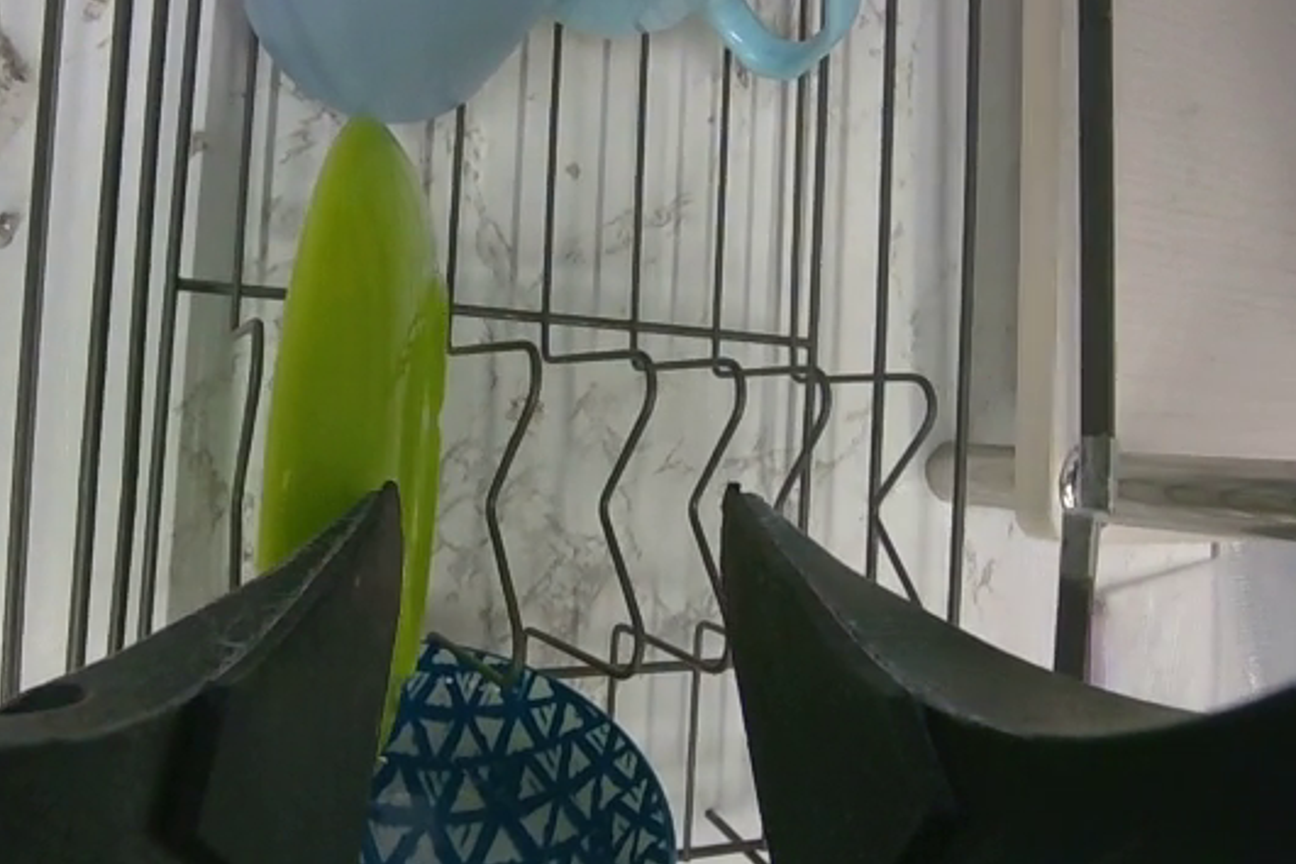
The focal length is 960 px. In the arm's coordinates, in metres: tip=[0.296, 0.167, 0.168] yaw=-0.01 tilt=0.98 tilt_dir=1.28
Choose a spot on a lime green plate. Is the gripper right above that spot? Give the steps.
Lime green plate: at (355, 381)
Spot straight below the gripper: (372, 478)
Offset right in the picture ~ -0.029 m
Offset up in the picture ~ 0.022 m
Picture right, in the arm's axes = (cos(yaw), sin(yaw)) = (cos(-0.01), sin(-0.01)) = (1.000, -0.010)
Picture up, in the arm's axes = (-sin(yaw), cos(yaw)) = (0.010, 1.000)
Move = offset right * picture right + offset up * picture up = -0.029 * (1.000, -0.010) + 0.022 * (0.010, 1.000) = (-0.029, 0.022) m
Goal = tip + move = (0.296, 0.167) + (-0.029, 0.022) = (0.267, 0.189) m
Distance to move = sqrt((-0.029)**2 + 0.022**2) = 0.036 m
Lined up (within 0.02 m)? 0.036 >= 0.02, so no
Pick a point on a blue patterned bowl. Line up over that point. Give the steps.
Blue patterned bowl: at (504, 833)
Spot straight below the gripper: (372, 478)
Offset right in the picture ~ 0.027 m
Offset up in the picture ~ -0.095 m
Picture right, in the arm's axes = (cos(yaw), sin(yaw)) = (cos(-0.01), sin(-0.01)) = (1.000, -0.010)
Picture up, in the arm's axes = (-sin(yaw), cos(yaw)) = (0.010, 1.000)
Move = offset right * picture right + offset up * picture up = 0.027 * (1.000, -0.010) + (-0.095) * (0.010, 1.000) = (0.026, -0.095) m
Goal = tip + move = (0.296, 0.167) + (0.026, -0.095) = (0.322, 0.072) m
Distance to move = sqrt(0.026**2 + (-0.095)**2) = 0.098 m
Lined up before the move (within 0.02 m)? 0.098 >= 0.02, so no
